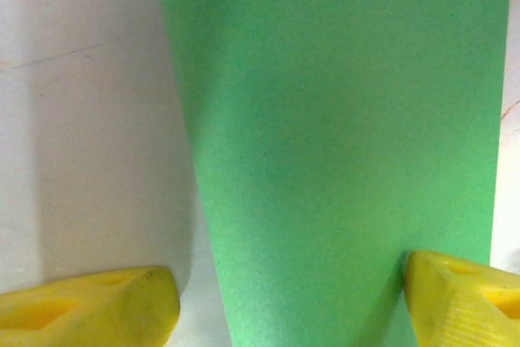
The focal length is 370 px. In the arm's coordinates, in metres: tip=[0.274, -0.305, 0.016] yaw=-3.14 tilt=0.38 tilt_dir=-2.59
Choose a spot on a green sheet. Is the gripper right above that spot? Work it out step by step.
Green sheet: pixel (337, 34)
Where the gripper would land: (275, 271)
Error right in the picture ≈ 0.015 m
Error up in the picture ≈ 0.057 m
Picture right, in the arm's axes = (cos(yaw), sin(yaw)) = (cos(-3.14), sin(-3.14)) = (-1.000, -0.002)
Picture up, in the arm's axes = (-sin(yaw), cos(yaw)) = (0.002, -1.000)
Move = error right × picture right + error up × picture up = 0.015 × (-1.000, -0.002) + 0.057 × (0.002, -1.000) = (-0.015, -0.057) m
Target = tip + move = (0.274, -0.305) + (-0.015, -0.057) = (0.259, -0.362) m
Distance to move = √((-0.015)² + (-0.057)²) = 0.059 m
Lined up (within 0.02 m)? 0.059 ≥ 0.02, so no
